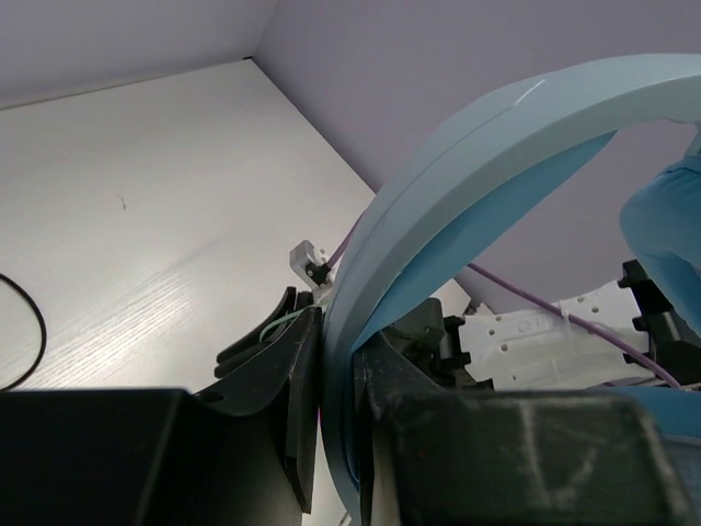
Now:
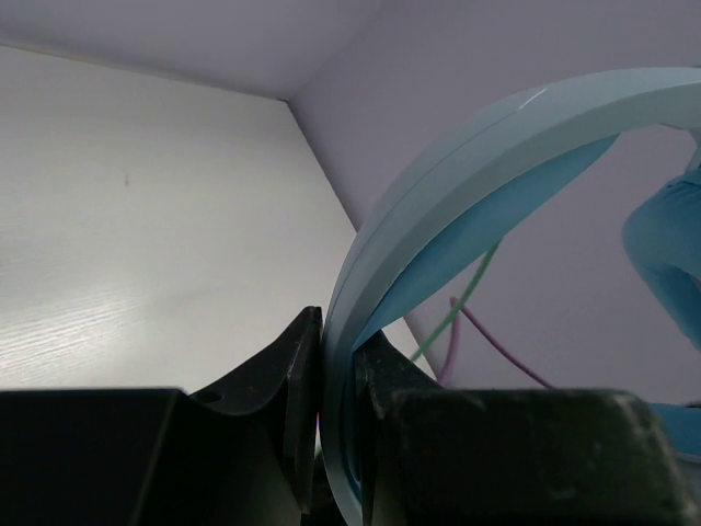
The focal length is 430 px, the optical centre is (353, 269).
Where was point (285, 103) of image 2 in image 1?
[250, 60]
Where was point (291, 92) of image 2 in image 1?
[254, 46]
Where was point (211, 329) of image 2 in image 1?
[238, 312]
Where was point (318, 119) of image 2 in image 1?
[287, 66]
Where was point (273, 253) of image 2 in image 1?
[277, 222]
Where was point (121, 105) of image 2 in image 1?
[94, 131]
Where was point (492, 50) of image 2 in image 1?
out of view
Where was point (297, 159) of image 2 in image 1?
[277, 116]
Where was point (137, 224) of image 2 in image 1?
[145, 240]
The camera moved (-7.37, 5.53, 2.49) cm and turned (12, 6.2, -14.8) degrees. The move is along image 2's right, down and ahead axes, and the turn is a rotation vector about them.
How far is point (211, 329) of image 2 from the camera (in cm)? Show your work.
Match in image 1: (238, 312)
Lens distortion: small
Corrected for the turn = (238, 312) rotated by (-12, -6.2, 14.8) degrees = (161, 369)
Parallax in x = 161 - 211 = -50 px
Pixels from centre = 161 - 353 = -192 px
Depth = (focal length × move right - pixels from centre × move ahead) / parallax = (430 × (-7.37) - (-192) × 2.49) / (-50) = (-3169.1 - (-478.08)) / (-50) = -2691.02 / (-50) = 53.8 cm
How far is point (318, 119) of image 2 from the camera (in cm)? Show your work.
Match in image 1: (287, 66)
Lens distortion: small
Corrected for the turn = (287, 66) rotated by (-12, -6.2, 14.8) degrees = (286, 150)
Parallax in x = 286 - 318 = -32 px
Pixels from centre = 286 - 353 = -67 px
Depth = (focal length × move right - pixels from centre × move ahead) / parallax = (430 × (-7.37) - (-67) × 2.49) / (-32) = (-3169.1 - (-166.83)) / (-32) = -3002.27 / (-32) = 93.8 cm
